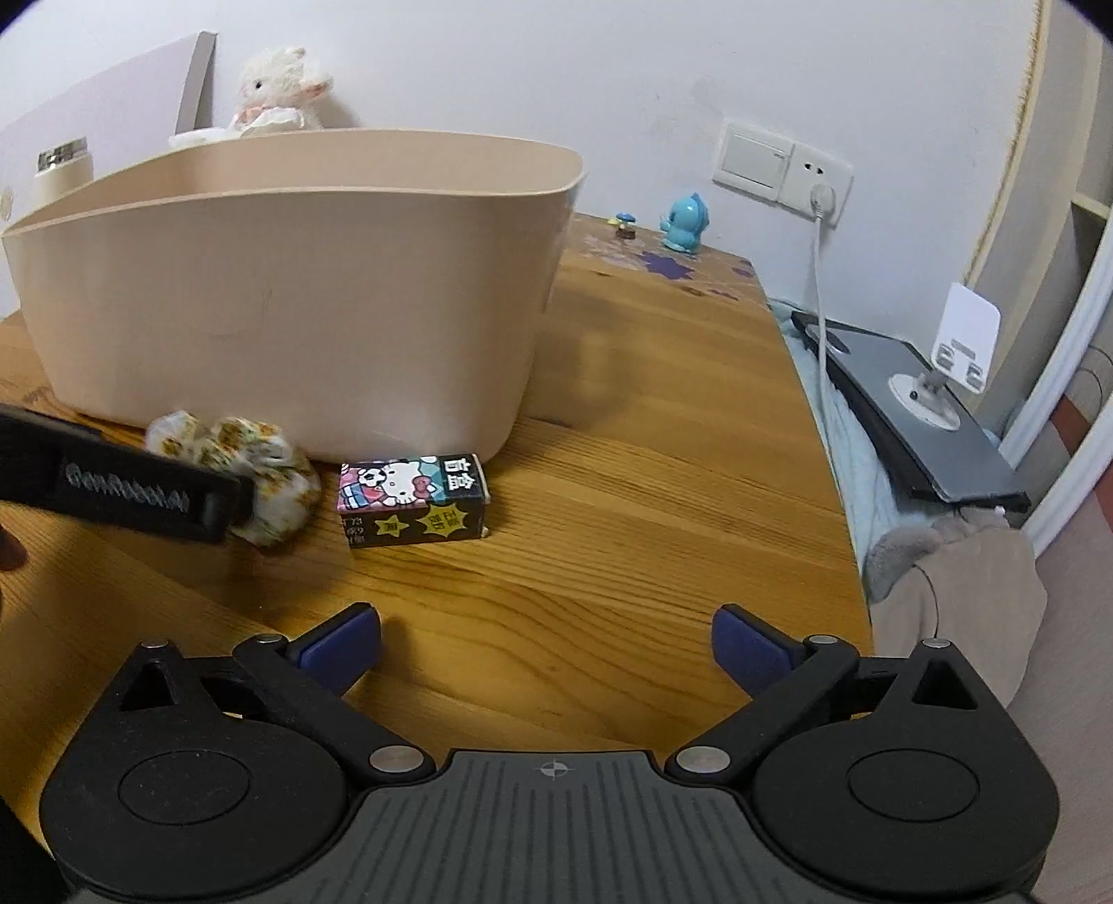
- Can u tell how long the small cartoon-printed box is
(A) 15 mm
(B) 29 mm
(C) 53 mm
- C
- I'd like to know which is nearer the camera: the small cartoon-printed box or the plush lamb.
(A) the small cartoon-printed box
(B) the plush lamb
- A
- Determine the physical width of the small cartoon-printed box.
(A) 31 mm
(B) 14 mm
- A
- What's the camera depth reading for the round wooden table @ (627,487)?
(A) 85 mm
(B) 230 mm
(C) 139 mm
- B
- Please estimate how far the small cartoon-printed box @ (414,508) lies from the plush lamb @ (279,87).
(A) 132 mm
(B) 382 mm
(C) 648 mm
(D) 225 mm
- C
